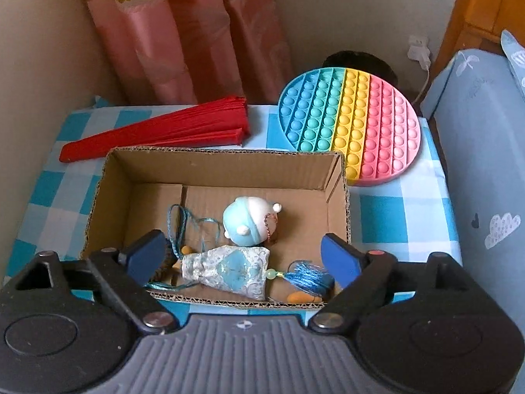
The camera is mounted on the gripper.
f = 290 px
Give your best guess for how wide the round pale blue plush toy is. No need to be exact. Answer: 49 mm
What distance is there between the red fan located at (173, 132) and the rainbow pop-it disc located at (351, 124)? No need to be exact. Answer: 219 mm
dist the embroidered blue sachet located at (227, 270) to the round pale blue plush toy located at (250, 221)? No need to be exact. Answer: 47 mm
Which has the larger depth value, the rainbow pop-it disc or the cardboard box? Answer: The rainbow pop-it disc
